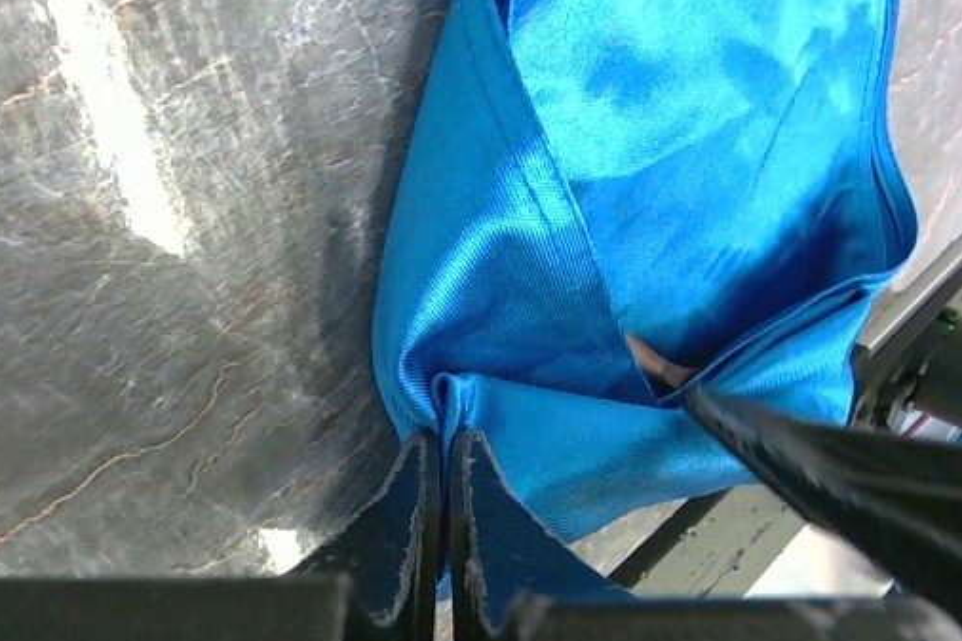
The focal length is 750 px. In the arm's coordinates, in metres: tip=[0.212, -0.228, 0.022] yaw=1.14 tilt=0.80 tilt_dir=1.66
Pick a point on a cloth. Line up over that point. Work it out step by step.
Cloth: pixel (649, 158)
Where the gripper would land: (394, 409)
Gap right in the image ≈ 0.081 m
Gap up in the image ≈ 0.040 m
Image right, in the arm's axes = (cos(yaw), sin(yaw)) = (cos(1.14), sin(1.14)) = (0.418, 0.909)
Image up, in the arm's axes = (-sin(yaw), cos(yaw)) = (-0.909, 0.418)
Move = gap right × image right + gap up × image up = 0.081 × (0.418, 0.909) + 0.040 × (-0.909, 0.418) = (-0.003, 0.090) m
Goal = tip + move = (0.212, -0.228) + (-0.003, 0.090) = (0.209, -0.138) m
Length of the move = √((-0.003)² + 0.090²) = 0.090 m
Lined up before the move (within 0.02 m)? 0.090 ≥ 0.02, so no
